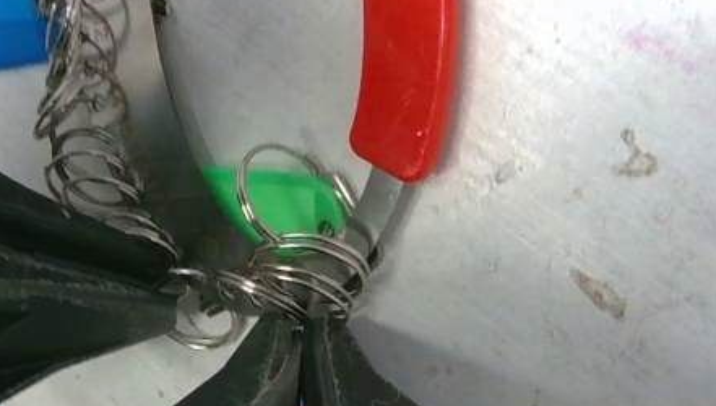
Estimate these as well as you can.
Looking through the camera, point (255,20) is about 5.8 inches away.
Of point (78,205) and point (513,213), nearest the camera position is point (513,213).
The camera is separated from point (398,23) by 5.0 inches.
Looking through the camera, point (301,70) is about 5.7 inches away.
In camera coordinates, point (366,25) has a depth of 5.1 inches.
